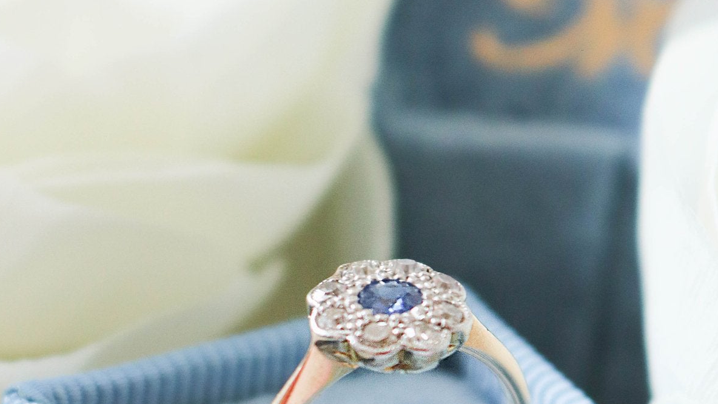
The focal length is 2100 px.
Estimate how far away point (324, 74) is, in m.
0.184
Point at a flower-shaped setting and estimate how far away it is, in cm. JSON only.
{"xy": [389, 315], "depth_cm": 15.1}
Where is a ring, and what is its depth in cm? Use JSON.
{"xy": [387, 345], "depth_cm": 15.0}
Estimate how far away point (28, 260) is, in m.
0.166
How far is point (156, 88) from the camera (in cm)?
17.0
